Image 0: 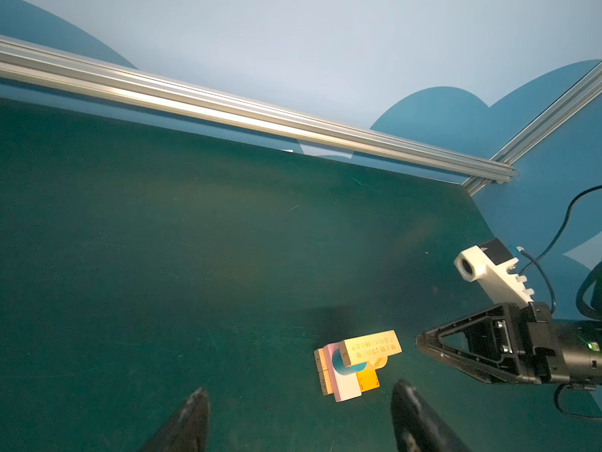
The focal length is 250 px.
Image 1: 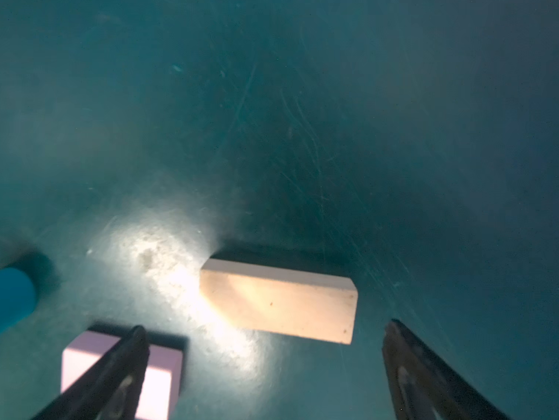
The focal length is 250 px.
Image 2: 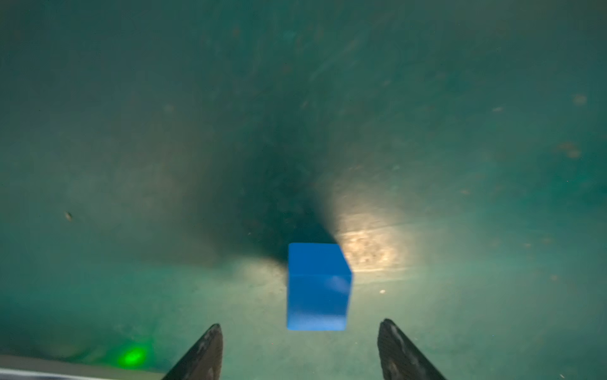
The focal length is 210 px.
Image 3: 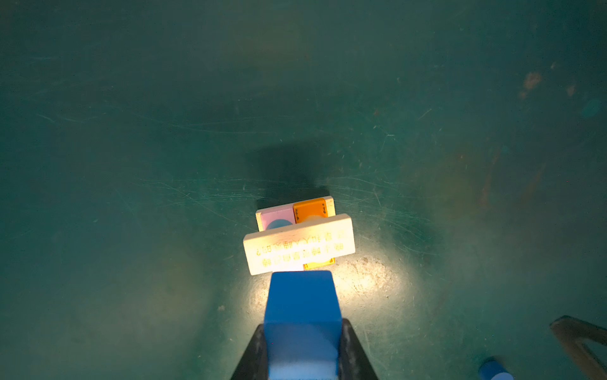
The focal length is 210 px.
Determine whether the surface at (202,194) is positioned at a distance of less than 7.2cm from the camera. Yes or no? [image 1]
no

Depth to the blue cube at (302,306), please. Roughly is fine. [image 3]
Around 9cm.

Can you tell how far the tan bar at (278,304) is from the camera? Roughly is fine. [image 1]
Around 12cm.

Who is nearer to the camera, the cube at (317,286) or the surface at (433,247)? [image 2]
Going with the cube at (317,286).

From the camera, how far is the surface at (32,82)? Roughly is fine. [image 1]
Approximately 12cm.

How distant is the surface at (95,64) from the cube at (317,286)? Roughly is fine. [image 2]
Estimated: 13cm.

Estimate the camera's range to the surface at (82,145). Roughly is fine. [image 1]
I'd say 12cm.

